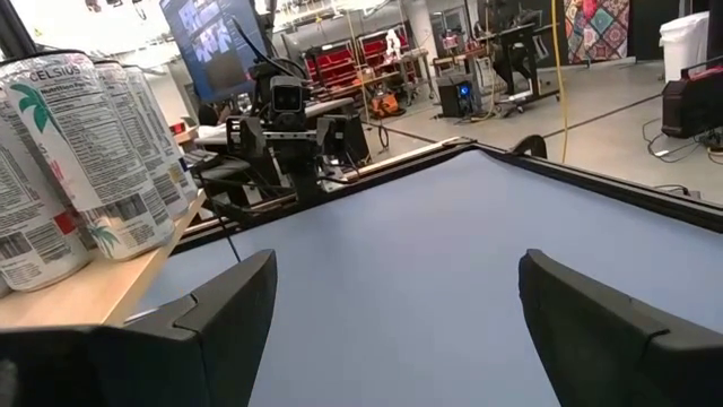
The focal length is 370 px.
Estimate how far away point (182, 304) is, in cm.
7.1
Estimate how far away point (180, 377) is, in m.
0.058
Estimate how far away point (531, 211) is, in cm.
51.4
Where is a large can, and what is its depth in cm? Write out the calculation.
Position in the image: (59, 97)
Edge pixels: (37, 55), (138, 253)
Size in pixels = √((138 - 37)² + (253 - 55)²) = 222 px
True size ≈ 15.1 cm
Distance = focal length × true size / size in pixels = 370 × 15.1 / 222 = 25.2 cm
